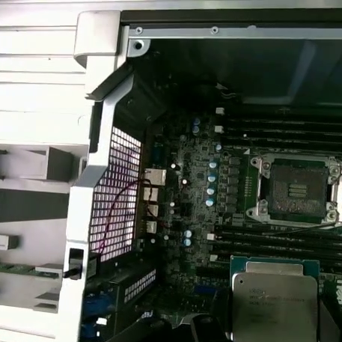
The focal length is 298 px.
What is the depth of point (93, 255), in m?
0.194
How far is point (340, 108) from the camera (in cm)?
29.4
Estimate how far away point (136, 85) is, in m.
0.214
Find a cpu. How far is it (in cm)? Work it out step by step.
Position in the image: (274, 307)
Edges: (232, 307), (318, 307)
Apparent span = 318 - 232 = 86 px
Real span ≈ 4.0 cm
Distance = focal length * real span / apparent span = 298 * 4.0 / 86 = 13.9 cm
